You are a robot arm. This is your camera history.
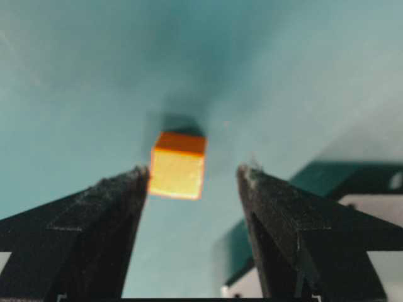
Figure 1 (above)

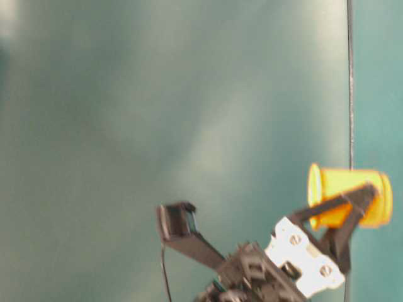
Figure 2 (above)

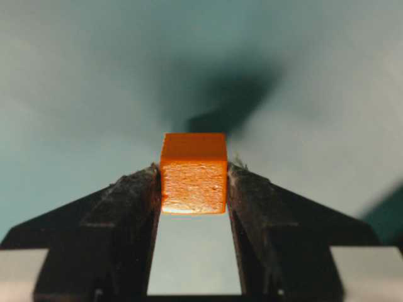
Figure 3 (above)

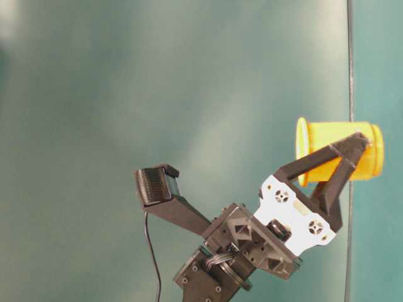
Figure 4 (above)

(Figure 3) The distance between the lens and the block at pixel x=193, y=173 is 139 mm.
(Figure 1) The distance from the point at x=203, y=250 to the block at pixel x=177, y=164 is 81 mm.
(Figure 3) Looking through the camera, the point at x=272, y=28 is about 167 mm away.
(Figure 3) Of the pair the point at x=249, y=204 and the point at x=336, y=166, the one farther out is the point at x=336, y=166.
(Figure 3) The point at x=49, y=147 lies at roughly 196 mm from the camera.
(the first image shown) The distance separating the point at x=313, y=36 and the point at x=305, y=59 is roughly 12 mm.
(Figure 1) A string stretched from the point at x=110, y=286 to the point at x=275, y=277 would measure 48 mm.
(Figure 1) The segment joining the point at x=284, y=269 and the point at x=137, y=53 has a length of 138 mm.
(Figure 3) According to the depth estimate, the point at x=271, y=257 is 83 mm from the camera.
